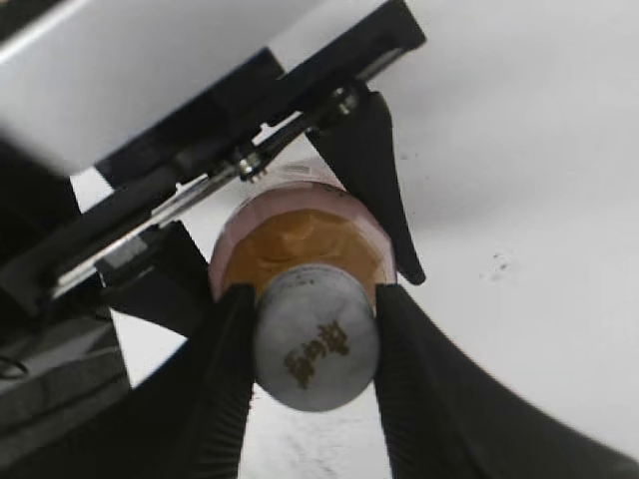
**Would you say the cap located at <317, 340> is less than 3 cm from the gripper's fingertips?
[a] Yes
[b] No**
[a]

